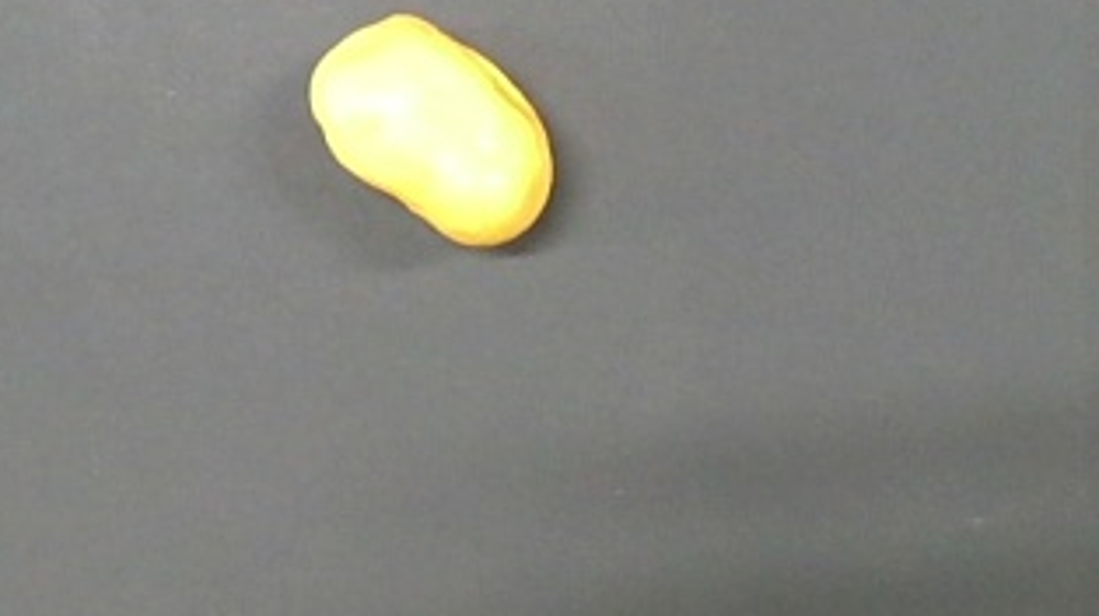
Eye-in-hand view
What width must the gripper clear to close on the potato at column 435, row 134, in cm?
about 5.7 cm
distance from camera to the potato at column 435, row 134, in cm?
about 45.6 cm
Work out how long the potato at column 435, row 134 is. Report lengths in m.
about 0.091 m
